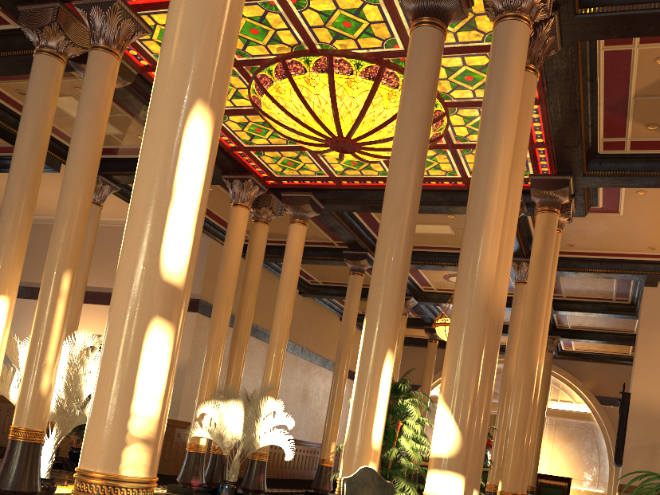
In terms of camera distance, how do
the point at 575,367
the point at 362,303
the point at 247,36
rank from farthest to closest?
the point at 575,367
the point at 362,303
the point at 247,36

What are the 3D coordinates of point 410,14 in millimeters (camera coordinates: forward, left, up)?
(7499, -789, 2273)

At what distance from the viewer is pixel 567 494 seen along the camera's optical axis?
22038mm

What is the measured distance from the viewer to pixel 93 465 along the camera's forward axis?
9.87ft

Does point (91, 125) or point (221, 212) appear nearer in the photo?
point (91, 125)

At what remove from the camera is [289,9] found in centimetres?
886

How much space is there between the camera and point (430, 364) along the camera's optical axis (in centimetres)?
2359

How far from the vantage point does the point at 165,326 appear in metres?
3.23

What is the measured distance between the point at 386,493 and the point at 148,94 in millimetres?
8368

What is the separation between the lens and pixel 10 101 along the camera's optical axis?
1282 centimetres

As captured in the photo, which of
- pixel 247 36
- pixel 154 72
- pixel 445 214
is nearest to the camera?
pixel 247 36

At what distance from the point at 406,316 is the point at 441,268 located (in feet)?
11.9

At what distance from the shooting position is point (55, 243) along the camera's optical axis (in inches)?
321

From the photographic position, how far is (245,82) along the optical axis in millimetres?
10718

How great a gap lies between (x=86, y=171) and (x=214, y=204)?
7.82m

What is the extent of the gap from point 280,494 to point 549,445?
568 inches

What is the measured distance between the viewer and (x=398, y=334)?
6.47 metres

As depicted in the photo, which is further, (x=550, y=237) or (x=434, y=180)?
(x=434, y=180)

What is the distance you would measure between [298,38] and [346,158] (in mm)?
2389

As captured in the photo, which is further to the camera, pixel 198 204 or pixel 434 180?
pixel 434 180

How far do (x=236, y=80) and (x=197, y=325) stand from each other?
316 inches

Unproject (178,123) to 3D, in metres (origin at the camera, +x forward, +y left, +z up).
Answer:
(3.45, 0.71, 0.56)

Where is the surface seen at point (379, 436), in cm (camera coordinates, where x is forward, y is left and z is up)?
(615, -47, -171)
